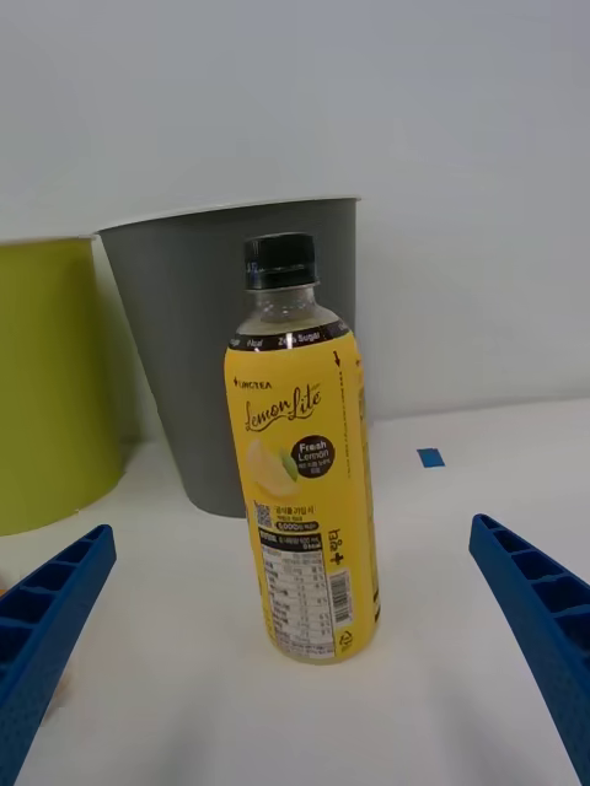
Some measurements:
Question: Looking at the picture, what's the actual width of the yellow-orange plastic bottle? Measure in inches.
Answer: Something like 2 inches.

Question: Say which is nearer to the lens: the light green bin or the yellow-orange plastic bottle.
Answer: Closer: the yellow-orange plastic bottle

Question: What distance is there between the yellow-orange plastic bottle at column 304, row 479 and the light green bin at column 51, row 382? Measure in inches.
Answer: About 11 inches.

